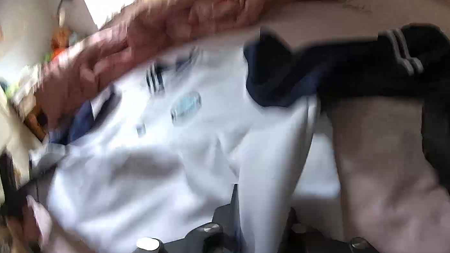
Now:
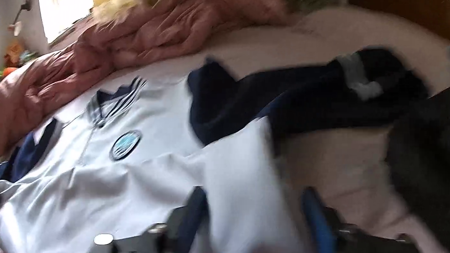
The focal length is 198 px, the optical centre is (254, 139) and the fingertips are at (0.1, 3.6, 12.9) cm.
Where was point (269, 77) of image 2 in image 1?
[319, 51]
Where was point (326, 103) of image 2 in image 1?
[370, 75]
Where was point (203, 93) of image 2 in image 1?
[258, 63]
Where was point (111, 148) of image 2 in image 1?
[171, 110]
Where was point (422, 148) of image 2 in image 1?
out of view
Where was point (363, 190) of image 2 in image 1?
[399, 157]
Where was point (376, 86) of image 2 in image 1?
[417, 62]
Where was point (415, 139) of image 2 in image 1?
[448, 113]
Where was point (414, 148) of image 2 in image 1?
[446, 122]
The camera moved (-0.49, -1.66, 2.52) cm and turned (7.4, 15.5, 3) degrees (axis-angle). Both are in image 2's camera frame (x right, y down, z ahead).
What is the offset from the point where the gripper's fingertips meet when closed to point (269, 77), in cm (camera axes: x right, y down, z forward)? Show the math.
Same point in image 1: (319, 51)
Lens distortion: too large to triangulate
Depth ≈ 31.0 cm
Right of the camera ≈ 2.4 cm
Down from the camera ≈ -10.0 cm
From the fingertips = (right, down, depth) − fingertips = (2.4, -10.0, 31.0) − (0.1, 3.6, 12.9) = (2.3, -13.6, 18.1) cm
Between the fingers? no
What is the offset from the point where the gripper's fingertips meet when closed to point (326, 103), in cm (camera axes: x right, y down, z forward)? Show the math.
Same point in image 1: (370, 75)
Lens distortion: too large to triangulate
Depth ≈ 25.1 cm
Right of the camera ≈ 9.7 cm
Down from the camera ≈ -4.8 cm
From the fingertips = (right, down, depth) − fingertips = (9.7, -4.8, 25.1) − (0.1, 3.6, 12.9) = (9.6, -8.4, 12.2) cm
Between the fingers? no
